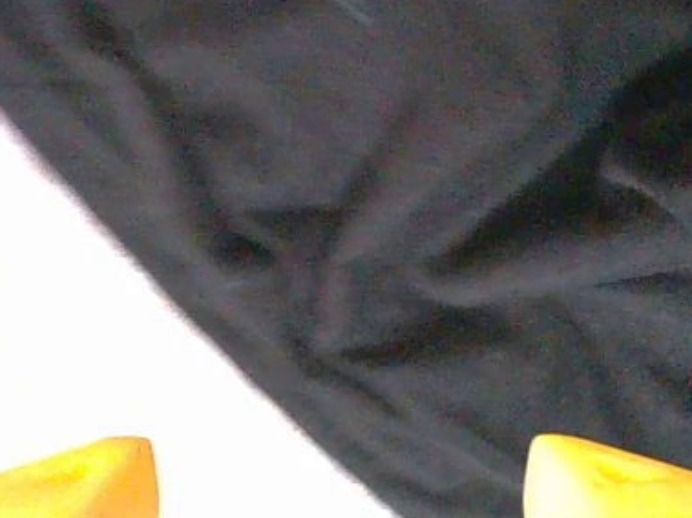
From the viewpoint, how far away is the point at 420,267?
20.7 cm

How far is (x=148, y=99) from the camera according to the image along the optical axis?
8.70 inches

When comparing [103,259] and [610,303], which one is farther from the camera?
[103,259]

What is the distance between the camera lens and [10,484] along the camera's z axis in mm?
77

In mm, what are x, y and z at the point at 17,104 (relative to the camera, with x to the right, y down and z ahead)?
(-120, -56, 255)

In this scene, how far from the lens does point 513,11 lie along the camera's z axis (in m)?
0.153

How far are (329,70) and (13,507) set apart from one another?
0.137 m

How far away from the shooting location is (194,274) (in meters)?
0.259

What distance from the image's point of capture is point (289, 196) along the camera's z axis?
0.215 metres

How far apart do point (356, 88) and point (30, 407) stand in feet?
1.004

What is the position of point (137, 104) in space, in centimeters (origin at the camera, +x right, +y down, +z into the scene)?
(-6.7, -5.0, 22.5)

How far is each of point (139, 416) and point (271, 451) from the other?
0.077 metres

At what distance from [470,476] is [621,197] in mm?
122

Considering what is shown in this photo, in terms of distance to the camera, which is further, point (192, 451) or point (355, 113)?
point (192, 451)

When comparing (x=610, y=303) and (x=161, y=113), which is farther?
(x=161, y=113)

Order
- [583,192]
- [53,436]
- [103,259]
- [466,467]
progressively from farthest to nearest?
[53,436]
[103,259]
[466,467]
[583,192]

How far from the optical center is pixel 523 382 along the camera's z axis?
8.32 inches

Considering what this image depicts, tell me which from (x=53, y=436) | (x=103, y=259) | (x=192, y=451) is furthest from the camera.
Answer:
(x=53, y=436)

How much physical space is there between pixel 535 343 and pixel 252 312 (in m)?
0.102

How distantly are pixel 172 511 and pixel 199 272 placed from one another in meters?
0.181

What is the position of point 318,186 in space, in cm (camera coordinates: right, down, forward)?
(-0.8, -2.1, 20.8)

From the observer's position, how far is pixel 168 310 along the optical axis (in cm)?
28.1

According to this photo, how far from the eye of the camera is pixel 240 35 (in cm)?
19.1
